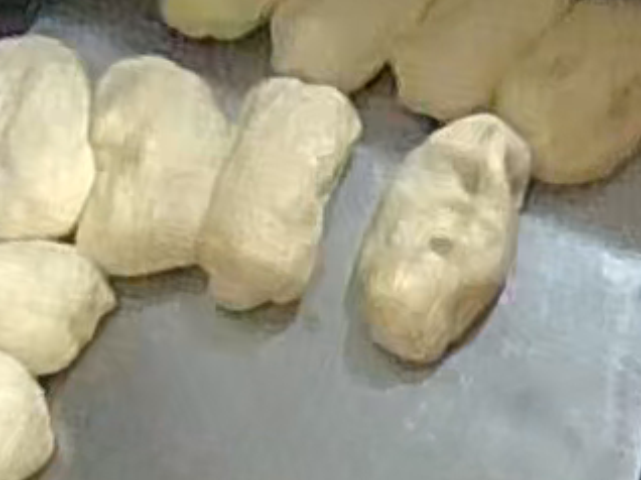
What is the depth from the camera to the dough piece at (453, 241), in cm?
52.7
